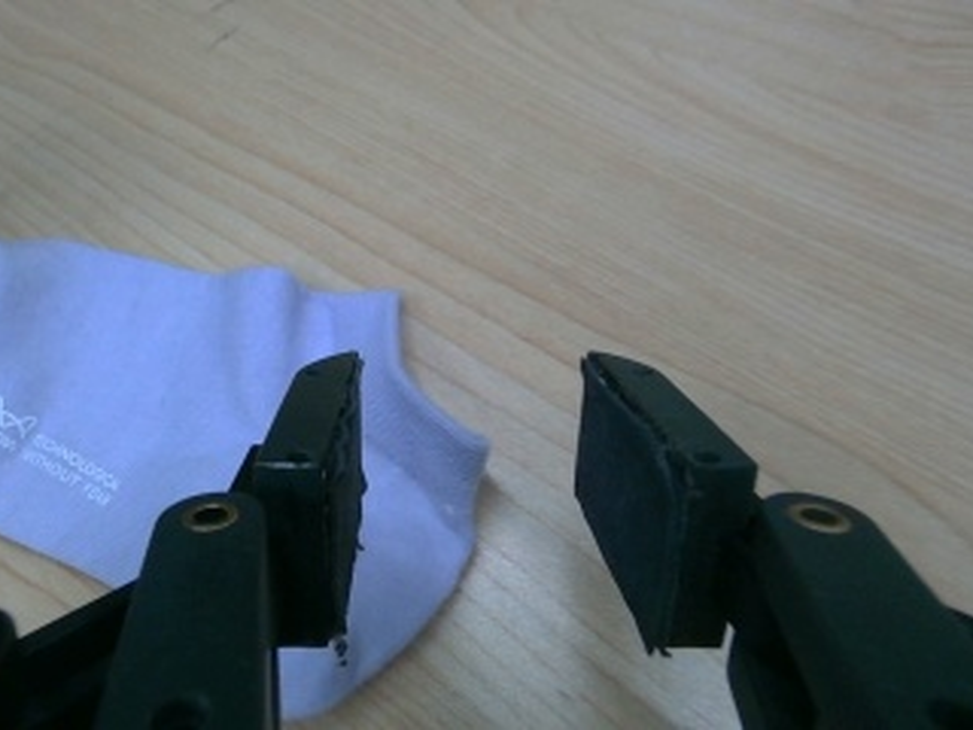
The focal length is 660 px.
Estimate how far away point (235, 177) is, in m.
0.207
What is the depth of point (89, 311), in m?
0.182
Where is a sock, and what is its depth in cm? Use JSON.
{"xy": [77, 369], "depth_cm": 17.2}
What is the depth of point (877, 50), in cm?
19.0
